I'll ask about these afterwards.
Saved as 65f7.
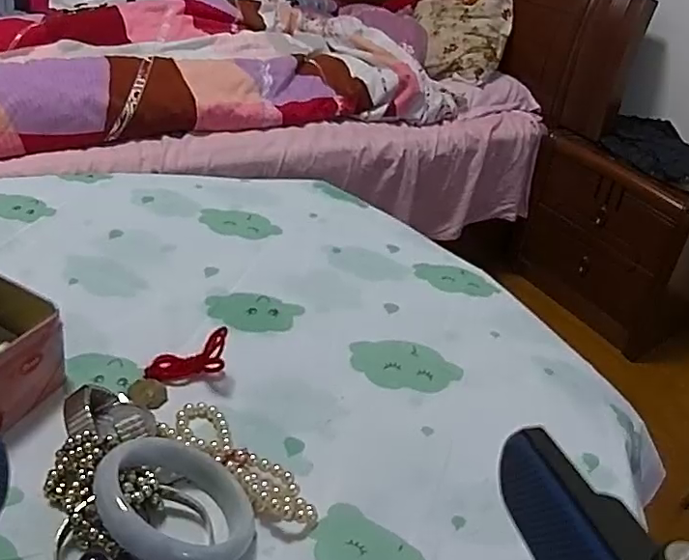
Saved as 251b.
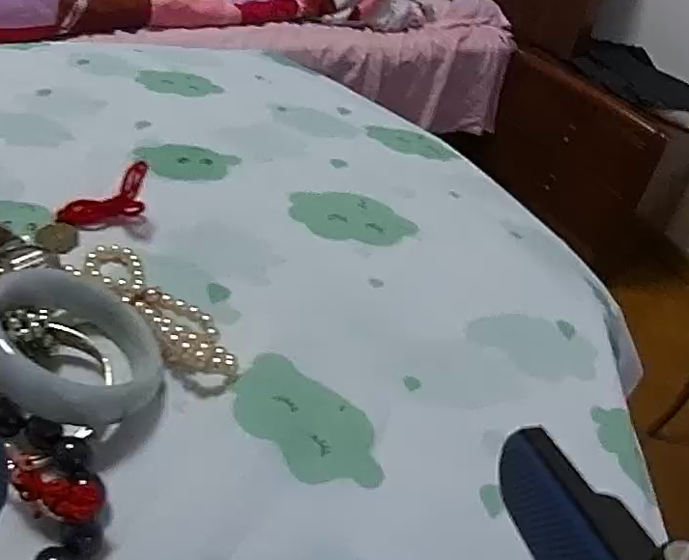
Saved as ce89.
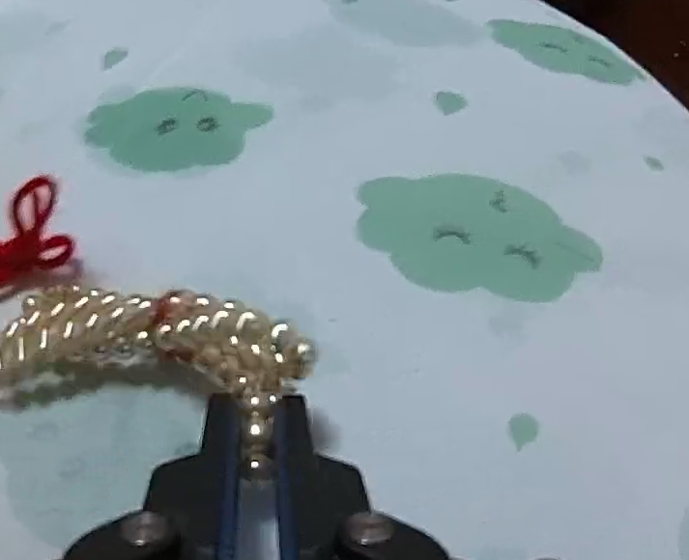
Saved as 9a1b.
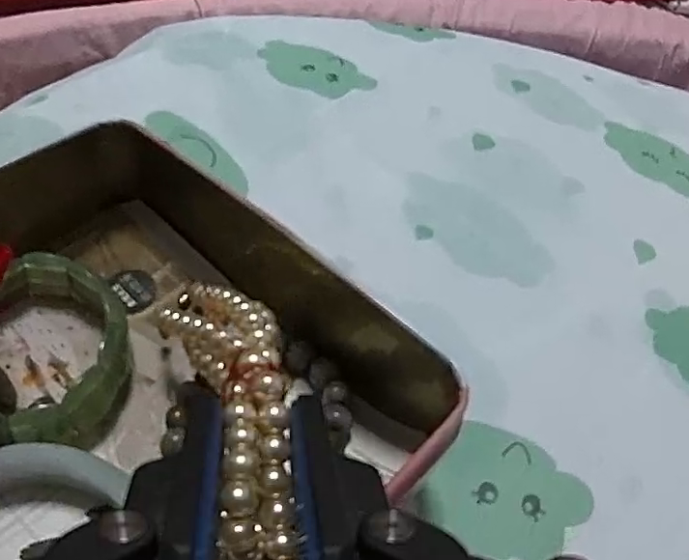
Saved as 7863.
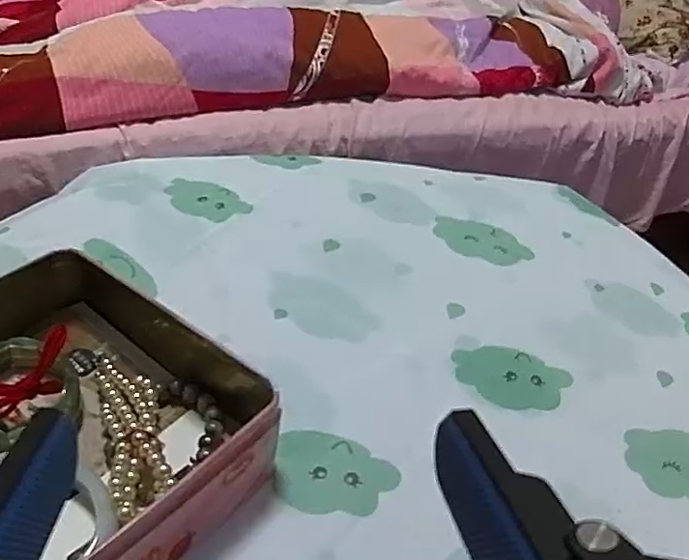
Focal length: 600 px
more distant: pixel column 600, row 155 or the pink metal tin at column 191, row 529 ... Pixel column 600, row 155.
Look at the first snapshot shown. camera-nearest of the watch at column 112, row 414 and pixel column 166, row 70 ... The watch at column 112, row 414.
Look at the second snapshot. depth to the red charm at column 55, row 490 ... 147 millimetres.
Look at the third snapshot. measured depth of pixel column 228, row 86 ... 207 millimetres.
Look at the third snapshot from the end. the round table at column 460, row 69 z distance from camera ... 219 millimetres.
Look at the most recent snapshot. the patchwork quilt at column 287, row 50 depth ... 928 millimetres.
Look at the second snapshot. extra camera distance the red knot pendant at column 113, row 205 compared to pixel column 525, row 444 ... 180 millimetres.
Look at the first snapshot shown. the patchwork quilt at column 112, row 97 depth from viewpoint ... 989 millimetres.
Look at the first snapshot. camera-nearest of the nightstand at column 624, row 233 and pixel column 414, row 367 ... Pixel column 414, row 367.
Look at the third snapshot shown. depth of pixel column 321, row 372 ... 142 millimetres.
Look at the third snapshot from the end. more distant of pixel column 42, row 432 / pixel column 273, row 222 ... Pixel column 273, row 222.
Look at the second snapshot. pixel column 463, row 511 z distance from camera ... 192 millimetres.
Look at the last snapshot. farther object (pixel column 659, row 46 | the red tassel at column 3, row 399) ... Pixel column 659, row 46.
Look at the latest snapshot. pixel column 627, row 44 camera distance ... 1408 millimetres.
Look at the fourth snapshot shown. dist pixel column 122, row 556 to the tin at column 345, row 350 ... 100 millimetres.
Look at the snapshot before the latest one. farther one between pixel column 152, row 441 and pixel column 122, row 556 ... Pixel column 152, row 441.
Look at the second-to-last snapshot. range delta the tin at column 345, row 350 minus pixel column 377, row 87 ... -127 millimetres.
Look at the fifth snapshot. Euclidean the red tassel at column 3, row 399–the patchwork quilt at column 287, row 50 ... 830 millimetres.
